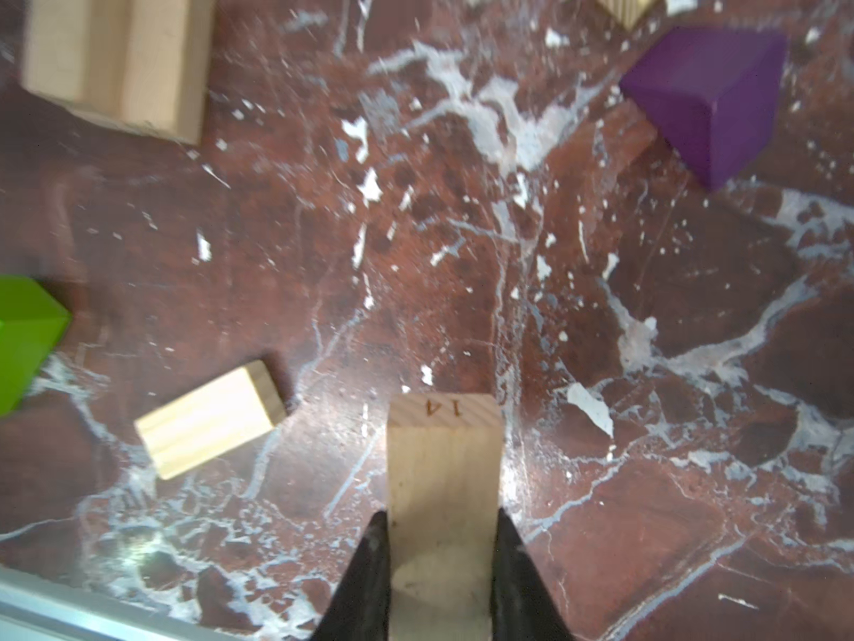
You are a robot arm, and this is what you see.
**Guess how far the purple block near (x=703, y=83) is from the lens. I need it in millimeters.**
Around 123 millimeters

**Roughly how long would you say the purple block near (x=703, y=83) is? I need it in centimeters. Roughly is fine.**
Around 5 centimeters

